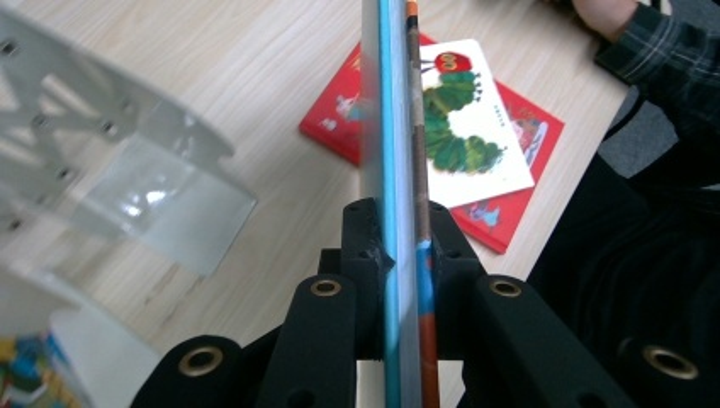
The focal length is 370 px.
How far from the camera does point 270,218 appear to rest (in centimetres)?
35.7

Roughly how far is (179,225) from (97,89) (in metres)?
0.131

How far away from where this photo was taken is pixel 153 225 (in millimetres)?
339

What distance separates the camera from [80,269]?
1.056 feet

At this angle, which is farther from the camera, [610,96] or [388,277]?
[610,96]

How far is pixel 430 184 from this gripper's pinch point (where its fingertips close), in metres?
0.258

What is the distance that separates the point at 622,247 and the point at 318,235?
389 mm

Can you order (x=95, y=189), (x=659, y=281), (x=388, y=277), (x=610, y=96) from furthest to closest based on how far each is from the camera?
1. (x=610, y=96)
2. (x=659, y=281)
3. (x=95, y=189)
4. (x=388, y=277)

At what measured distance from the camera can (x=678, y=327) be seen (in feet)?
1.248

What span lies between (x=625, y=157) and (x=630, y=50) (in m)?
0.999

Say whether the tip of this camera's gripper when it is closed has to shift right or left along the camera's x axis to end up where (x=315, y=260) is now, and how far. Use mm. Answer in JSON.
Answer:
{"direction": "left", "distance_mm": 53}

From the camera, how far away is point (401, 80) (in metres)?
0.093

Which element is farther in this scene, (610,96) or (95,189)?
(610,96)

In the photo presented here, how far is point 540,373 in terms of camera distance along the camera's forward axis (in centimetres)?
5.1

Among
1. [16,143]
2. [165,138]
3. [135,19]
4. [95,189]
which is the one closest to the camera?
[16,143]

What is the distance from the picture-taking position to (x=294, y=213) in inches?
14.25

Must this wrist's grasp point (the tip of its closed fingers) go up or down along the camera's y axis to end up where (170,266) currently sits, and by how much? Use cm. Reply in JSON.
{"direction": "down", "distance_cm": 4.9}

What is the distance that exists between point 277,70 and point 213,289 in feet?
0.764

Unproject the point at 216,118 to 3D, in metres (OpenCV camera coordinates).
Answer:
(-0.145, -0.087, 0.371)

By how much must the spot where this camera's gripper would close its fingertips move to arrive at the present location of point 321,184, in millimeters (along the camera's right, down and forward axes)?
(-48, -28, 259)

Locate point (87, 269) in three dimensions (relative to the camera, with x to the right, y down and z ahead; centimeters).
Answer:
(-24.1, 5.7, 32.3)

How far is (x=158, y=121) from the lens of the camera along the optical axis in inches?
10.35

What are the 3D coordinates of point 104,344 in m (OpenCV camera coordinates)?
(-0.218, 0.119, 0.311)

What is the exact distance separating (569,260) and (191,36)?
52.3 centimetres

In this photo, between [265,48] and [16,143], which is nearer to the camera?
[16,143]

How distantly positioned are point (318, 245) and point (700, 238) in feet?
1.480

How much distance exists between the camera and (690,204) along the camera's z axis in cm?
47.3
